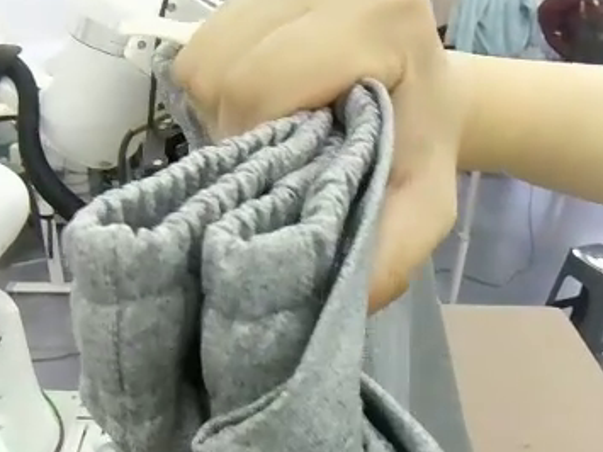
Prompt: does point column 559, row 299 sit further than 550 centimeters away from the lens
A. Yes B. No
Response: B

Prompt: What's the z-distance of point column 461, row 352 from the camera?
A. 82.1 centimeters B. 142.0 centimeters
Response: A

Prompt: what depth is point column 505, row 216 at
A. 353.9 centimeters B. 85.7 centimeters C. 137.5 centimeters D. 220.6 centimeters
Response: A

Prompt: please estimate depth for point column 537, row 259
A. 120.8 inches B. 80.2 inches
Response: A

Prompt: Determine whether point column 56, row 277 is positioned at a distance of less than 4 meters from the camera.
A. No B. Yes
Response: B

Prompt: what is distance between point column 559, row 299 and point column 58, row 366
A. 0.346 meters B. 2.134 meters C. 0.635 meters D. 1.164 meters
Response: B

